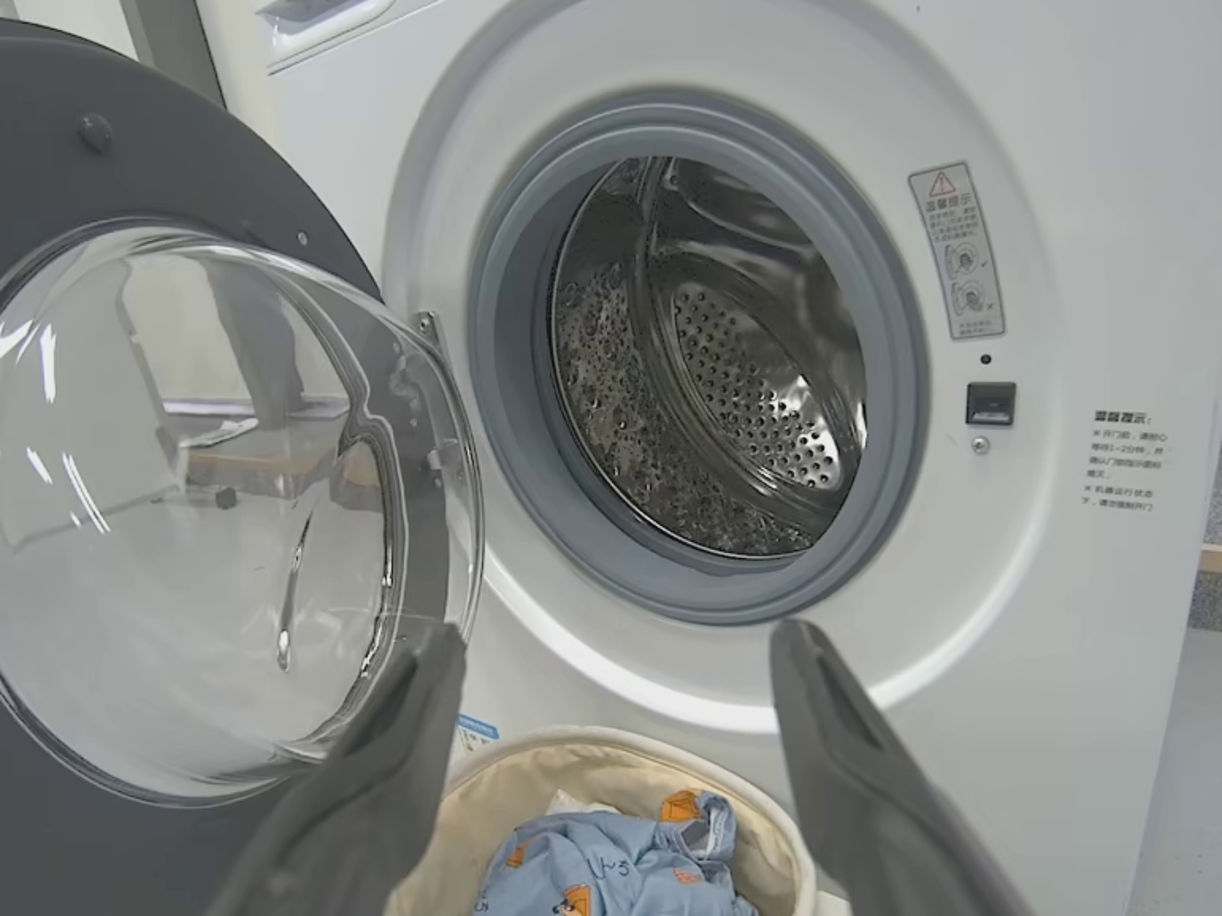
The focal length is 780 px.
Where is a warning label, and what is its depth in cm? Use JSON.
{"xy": [948, 205], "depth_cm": 34.2}
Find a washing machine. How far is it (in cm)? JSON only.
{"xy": [695, 327], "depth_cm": 79.6}
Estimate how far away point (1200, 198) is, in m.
0.277
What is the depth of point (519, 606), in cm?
62.4
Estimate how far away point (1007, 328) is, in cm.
34.8
